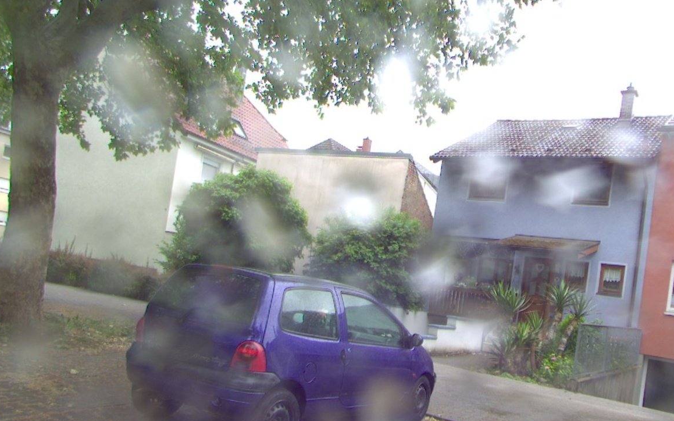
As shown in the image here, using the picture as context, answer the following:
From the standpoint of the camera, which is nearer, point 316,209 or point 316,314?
point 316,314

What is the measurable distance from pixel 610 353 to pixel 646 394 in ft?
14.0

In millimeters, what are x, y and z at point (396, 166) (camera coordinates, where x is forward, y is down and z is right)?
(21566, -1587, 2256)

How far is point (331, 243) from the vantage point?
60.9 feet

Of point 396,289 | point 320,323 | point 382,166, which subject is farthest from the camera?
point 382,166

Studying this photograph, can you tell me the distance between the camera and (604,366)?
11.3m

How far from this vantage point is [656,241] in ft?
49.0

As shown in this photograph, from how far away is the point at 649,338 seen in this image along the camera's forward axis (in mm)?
14529

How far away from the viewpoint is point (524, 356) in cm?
1159

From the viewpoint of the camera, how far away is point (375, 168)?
22.1 m

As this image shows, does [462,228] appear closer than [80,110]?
No

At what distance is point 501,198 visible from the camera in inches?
717

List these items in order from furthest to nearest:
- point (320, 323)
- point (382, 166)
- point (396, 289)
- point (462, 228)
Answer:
point (382, 166)
point (462, 228)
point (396, 289)
point (320, 323)

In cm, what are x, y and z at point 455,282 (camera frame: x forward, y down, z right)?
(1810, 223, 382)

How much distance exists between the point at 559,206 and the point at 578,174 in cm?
108

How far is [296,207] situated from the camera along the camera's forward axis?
62.5 ft

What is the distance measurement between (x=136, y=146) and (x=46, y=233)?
6.21 meters

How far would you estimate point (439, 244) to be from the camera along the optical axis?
1933cm

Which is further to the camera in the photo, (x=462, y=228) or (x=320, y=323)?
(x=462, y=228)

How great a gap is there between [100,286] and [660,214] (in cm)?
1669

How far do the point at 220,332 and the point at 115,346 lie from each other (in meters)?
4.67

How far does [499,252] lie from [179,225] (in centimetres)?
1205

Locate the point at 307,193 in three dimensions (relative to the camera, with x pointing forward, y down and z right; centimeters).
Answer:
(2353, -63, -113)
